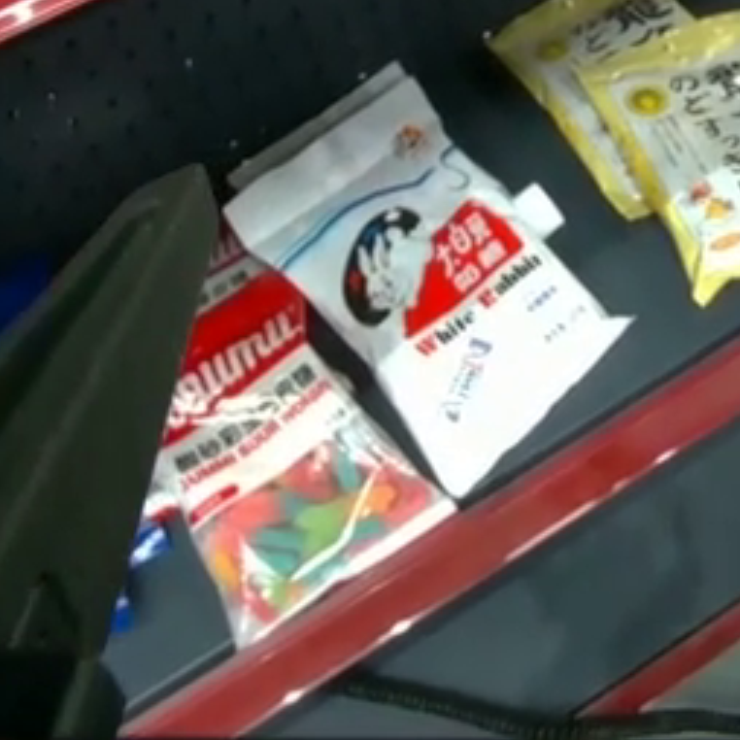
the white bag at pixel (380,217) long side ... 21.0 centimetres
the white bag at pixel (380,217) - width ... 12.0 centimetres
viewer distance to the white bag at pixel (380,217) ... 55.5 centimetres
